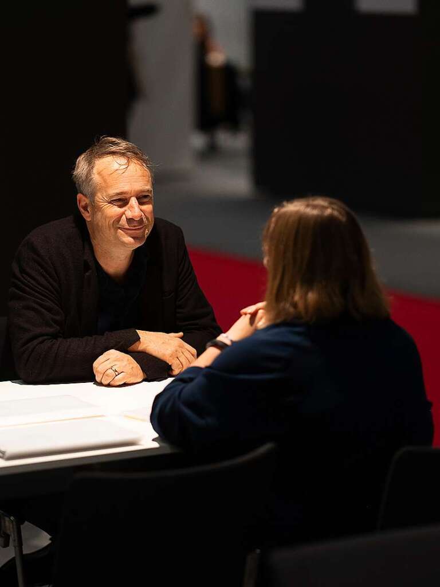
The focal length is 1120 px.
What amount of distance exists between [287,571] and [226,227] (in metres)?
8.40

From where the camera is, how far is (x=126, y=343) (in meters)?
3.19

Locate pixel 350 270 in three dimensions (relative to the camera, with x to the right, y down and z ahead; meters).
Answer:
(0.28, -0.05, 2.37)

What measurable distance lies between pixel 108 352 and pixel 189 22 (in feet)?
33.3

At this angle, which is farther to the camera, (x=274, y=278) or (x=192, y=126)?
(x=192, y=126)

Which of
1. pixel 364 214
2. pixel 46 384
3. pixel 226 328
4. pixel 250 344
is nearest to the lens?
pixel 250 344

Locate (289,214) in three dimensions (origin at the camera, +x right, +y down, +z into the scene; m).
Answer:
(0.15, -0.17, 2.38)

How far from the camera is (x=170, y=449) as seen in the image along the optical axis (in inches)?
98.3

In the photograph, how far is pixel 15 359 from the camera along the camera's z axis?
3.14 meters

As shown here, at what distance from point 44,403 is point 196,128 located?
13.1 meters

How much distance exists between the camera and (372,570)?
1.82 m

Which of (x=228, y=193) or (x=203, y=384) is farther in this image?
(x=228, y=193)

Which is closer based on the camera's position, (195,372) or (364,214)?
(195,372)

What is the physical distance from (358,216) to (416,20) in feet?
6.18

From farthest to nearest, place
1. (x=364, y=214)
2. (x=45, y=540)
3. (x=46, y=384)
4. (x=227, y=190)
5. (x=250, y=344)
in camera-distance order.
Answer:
1. (x=227, y=190)
2. (x=364, y=214)
3. (x=45, y=540)
4. (x=46, y=384)
5. (x=250, y=344)

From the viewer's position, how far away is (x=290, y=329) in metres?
2.33

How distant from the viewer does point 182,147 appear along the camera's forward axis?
13336mm

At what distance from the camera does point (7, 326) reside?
3.32m

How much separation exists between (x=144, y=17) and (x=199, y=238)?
376 cm

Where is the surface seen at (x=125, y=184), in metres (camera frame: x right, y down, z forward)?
(-0.27, -0.32, 3.26)

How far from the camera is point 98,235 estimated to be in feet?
10.9

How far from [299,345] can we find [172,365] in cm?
92

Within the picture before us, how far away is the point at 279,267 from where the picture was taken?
238cm
